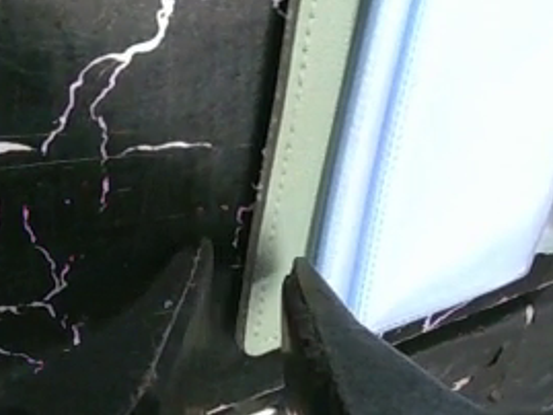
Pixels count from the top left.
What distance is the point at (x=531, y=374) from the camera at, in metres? That's 0.272 metres.
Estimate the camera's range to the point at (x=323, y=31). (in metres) Roughly 0.130 metres from the viewpoint.
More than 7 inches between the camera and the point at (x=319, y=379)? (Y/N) N.
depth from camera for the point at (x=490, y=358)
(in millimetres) Its depth is about 249 millimetres.
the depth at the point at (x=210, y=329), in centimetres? Depth: 16.1 centimetres.
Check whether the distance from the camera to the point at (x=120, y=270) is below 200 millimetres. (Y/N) Y.
